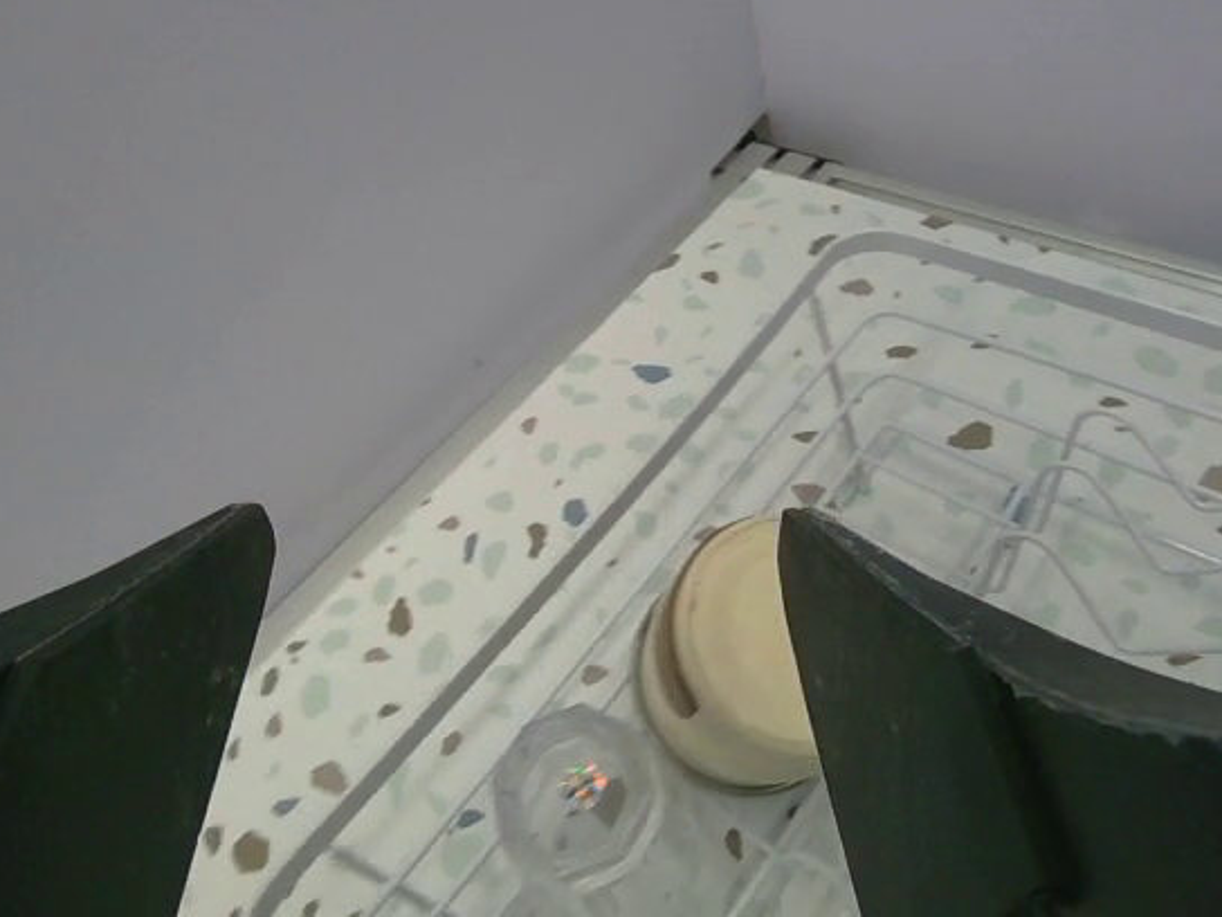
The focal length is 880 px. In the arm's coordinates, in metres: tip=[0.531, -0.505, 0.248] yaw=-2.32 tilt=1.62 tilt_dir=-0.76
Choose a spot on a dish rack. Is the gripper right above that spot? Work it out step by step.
Dish rack: at (1043, 421)
Spot straight below the gripper: (742, 887)
Offset right in the image ≈ 0.158 m
Offset up in the image ≈ 0.168 m
Image right, in the arm's axes = (cos(yaw), sin(yaw)) = (cos(-2.32), sin(-2.32)) = (-0.681, -0.732)
Image up, in the arm's axes = (-sin(yaw), cos(yaw)) = (0.732, -0.681)
Move = offset right × image right + offset up × image up = 0.158 × (-0.681, -0.732) + 0.168 × (0.732, -0.681) = (0.015, -0.230) m
Goal = tip + move = (0.531, -0.505) + (0.015, -0.230) = (0.546, -0.735) m
Length of the move = √(0.015² + (-0.230)²) = 0.230 m
Lined up (within 0.02 m)? 0.230 ≥ 0.02, so no
